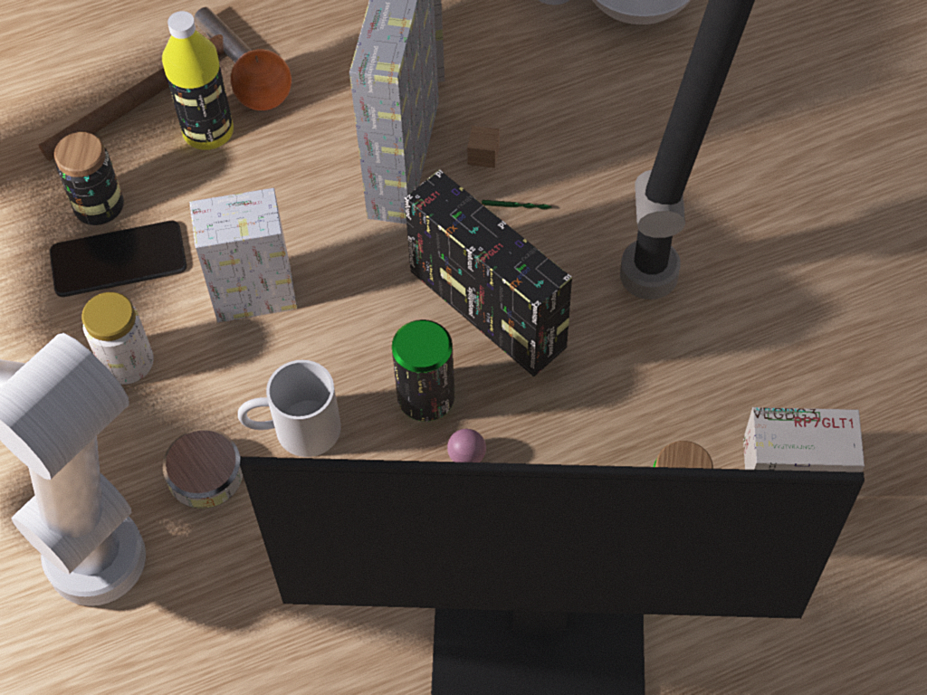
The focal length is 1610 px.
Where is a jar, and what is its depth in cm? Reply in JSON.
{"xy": [89, 178], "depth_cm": 188.6}
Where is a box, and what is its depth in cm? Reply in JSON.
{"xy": [394, 101], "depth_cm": 175.8}
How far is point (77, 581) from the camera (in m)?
1.698
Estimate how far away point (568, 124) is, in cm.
203.5
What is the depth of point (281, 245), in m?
1.786
